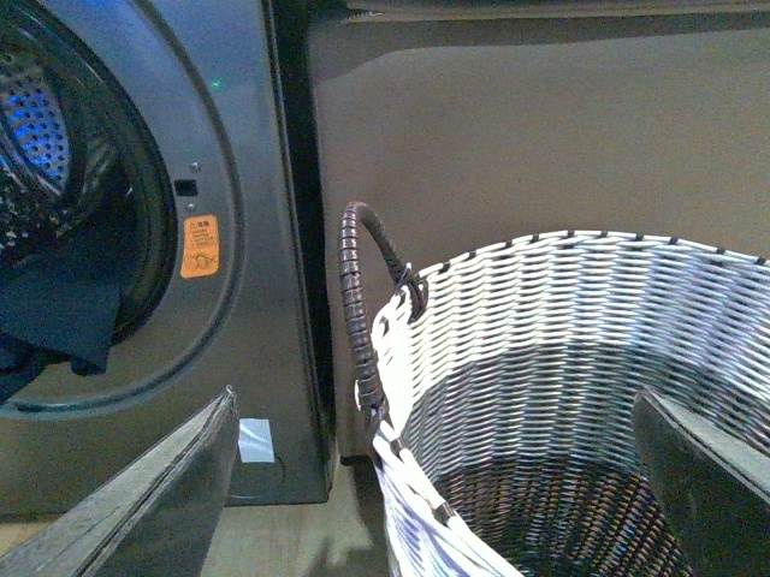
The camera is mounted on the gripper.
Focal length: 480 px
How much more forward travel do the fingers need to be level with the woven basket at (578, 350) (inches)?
12.0 in.
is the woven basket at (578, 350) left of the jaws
No.
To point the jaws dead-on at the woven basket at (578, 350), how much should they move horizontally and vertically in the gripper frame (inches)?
7.1 in right; 8.4 in down.
